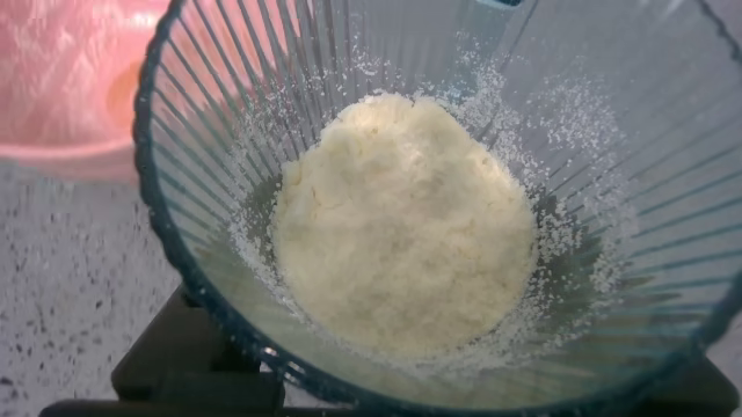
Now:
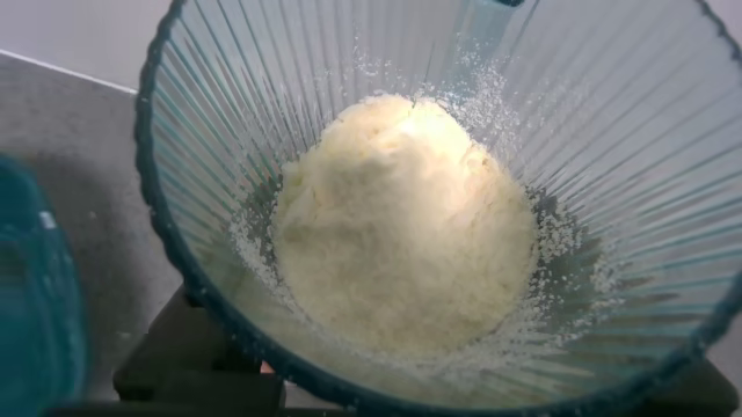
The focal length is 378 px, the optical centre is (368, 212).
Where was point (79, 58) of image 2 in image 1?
out of view
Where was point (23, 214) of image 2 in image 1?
out of view
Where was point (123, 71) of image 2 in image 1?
out of view
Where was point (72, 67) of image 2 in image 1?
out of view
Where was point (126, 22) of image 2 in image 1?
out of view
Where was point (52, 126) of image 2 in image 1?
out of view
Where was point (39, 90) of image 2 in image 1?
out of view
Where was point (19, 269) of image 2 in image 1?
out of view
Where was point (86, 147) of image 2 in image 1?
out of view
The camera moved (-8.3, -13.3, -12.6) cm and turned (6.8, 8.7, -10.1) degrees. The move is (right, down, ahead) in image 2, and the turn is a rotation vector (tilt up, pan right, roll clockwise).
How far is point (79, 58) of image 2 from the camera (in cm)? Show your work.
In image 1: out of view, so can't triangulate
Estimated depth ≈ 32.5 cm
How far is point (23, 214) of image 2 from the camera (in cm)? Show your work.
In image 1: out of view, so can't triangulate
Estimated depth ≈ 24.8 cm
